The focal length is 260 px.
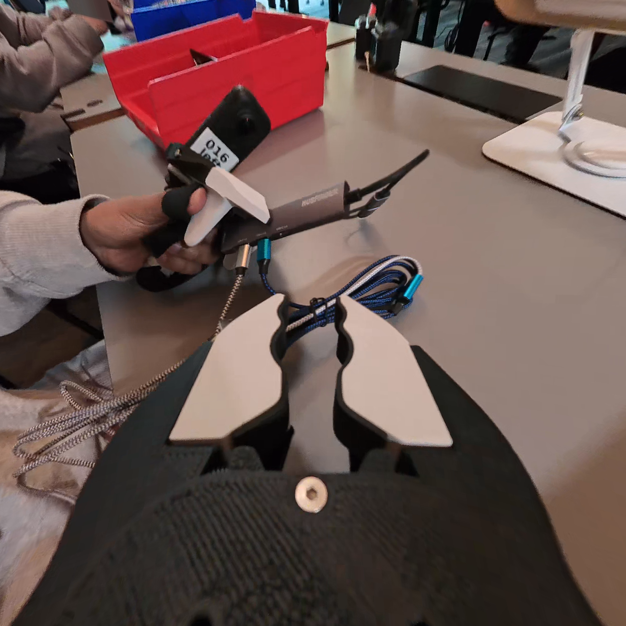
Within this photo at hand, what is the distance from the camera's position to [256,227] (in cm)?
18.3

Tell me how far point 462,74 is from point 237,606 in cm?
72.7

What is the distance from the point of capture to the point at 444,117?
41.0cm

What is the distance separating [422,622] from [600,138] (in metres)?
0.515

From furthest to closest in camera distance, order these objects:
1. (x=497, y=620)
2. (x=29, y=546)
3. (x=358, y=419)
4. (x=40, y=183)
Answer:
1. (x=40, y=183)
2. (x=29, y=546)
3. (x=358, y=419)
4. (x=497, y=620)

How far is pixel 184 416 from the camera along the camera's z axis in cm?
6.9

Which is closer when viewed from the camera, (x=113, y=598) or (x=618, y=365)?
(x=113, y=598)

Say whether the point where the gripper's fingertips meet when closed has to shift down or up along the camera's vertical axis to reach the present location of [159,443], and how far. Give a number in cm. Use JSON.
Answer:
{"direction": "down", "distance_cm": 3.8}

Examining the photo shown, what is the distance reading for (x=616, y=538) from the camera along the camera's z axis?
137mm

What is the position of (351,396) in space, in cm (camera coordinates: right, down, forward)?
(1.1, 2.4, 7.5)

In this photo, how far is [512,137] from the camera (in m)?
0.350

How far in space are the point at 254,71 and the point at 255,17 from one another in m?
0.245

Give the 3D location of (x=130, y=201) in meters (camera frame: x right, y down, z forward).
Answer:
(-0.146, -0.090, 0.211)

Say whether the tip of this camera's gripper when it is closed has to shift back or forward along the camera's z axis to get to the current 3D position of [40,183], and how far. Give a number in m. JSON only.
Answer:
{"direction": "forward", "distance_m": 0.674}

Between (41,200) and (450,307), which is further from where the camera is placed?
(41,200)

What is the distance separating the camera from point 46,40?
63.8cm

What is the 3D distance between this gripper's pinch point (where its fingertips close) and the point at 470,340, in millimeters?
140

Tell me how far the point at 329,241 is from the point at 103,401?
239 mm

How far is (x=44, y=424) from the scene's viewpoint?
0.178 metres

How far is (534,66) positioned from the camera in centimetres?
202.3

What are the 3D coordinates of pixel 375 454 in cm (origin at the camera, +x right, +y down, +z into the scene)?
(1.4, 3.3, 6.1)

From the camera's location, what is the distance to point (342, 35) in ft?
2.298

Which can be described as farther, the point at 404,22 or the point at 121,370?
the point at 404,22

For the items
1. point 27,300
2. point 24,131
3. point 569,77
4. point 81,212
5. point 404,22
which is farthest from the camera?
point 24,131

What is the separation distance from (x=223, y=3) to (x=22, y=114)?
0.652m

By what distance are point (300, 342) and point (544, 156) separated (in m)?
0.377

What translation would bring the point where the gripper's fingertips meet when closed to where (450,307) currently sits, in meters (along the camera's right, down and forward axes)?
(0.117, 0.002, 0.078)
